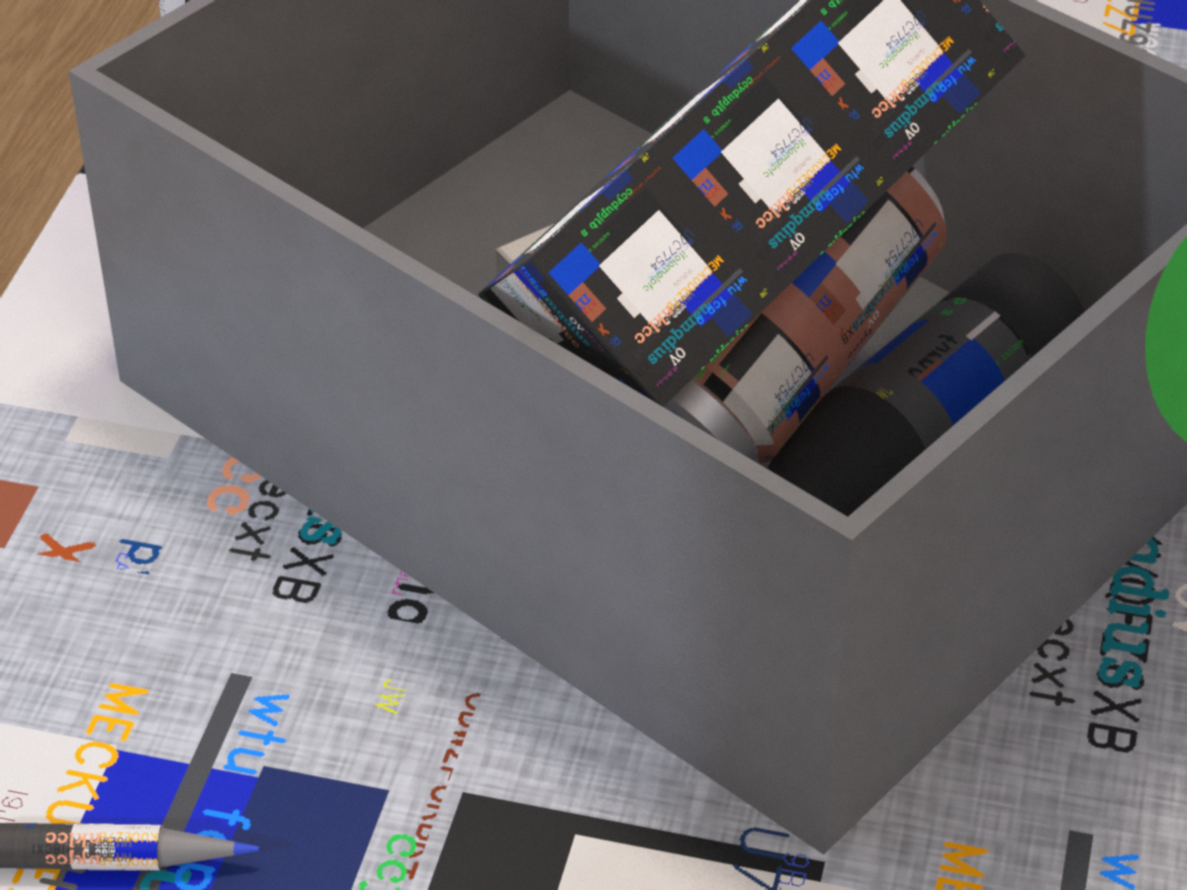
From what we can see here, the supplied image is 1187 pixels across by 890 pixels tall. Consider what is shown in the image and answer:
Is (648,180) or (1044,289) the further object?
(1044,289)

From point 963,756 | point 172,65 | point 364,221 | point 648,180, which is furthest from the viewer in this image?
point 364,221

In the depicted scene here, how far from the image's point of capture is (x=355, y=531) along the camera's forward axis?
1.150 meters

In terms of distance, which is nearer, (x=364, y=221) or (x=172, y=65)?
(x=172, y=65)

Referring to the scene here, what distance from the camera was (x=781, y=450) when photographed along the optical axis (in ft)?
3.681

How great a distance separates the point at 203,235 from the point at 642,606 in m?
0.241

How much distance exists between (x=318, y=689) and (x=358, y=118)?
0.973ft

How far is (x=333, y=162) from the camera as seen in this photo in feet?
4.128

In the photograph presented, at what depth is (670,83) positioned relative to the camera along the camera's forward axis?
1322mm

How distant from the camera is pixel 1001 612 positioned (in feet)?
3.470

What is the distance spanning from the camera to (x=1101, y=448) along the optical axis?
1057mm

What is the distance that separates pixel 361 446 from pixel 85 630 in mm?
136

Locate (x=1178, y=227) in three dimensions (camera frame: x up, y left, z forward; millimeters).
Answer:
(91, -245, 1146)

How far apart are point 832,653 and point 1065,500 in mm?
146

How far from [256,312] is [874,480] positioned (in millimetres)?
259

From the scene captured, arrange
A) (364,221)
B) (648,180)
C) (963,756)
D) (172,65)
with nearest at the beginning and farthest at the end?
(648,180)
(963,756)
(172,65)
(364,221)

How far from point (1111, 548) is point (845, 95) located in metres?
0.229

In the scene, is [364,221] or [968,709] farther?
[364,221]

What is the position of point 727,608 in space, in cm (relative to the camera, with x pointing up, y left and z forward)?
(-5.9, -4.8, 98.9)

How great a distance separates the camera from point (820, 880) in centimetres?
102.5

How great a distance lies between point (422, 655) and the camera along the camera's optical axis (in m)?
1.107

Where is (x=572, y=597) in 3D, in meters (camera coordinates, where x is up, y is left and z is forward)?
(-0.059, 0.008, 1.059)

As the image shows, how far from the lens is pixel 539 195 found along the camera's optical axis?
4.320 feet
